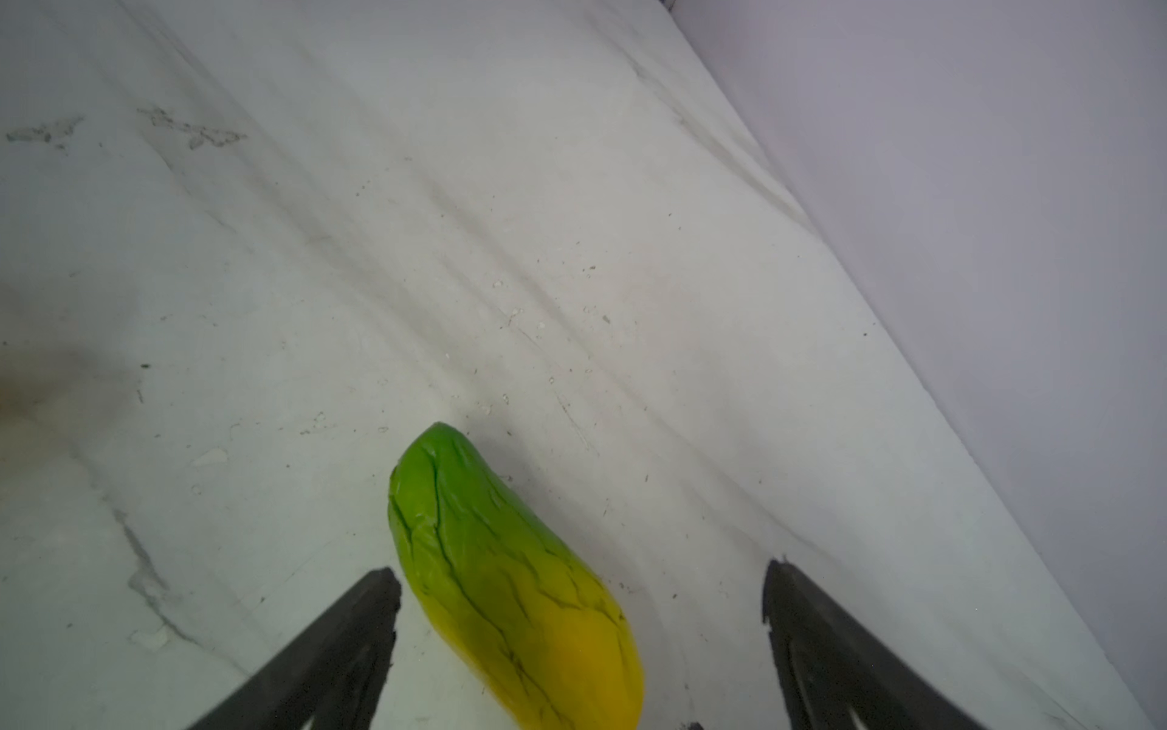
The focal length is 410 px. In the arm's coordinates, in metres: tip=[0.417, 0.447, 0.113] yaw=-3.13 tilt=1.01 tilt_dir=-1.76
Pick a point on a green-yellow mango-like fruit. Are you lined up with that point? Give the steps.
Green-yellow mango-like fruit: pixel (520, 606)
Going straight down, the gripper lands at: (527, 590)
Gap right in the picture: about -0.002 m
Gap up in the picture: about -0.004 m
Picture right, in the arm's axes = (cos(yaw), sin(yaw)) = (cos(-3.13), sin(-3.13)) = (-1.000, -0.012)
Picture up, in the arm's axes = (-sin(yaw), cos(yaw)) = (0.012, -1.000)
Move = gap right * picture right + gap up * picture up = -0.002 * (-1.000, -0.012) + (-0.004) * (0.012, -1.000) = (0.002, 0.004) m
Goal = tip + move = (0.417, 0.447) + (0.002, 0.004) = (0.419, 0.451) m
Length of the move = sqrt(0.002^2 + 0.004^2) = 0.004 m
Lined up (within 0.02 m)? 0.004 < 0.02, so yes
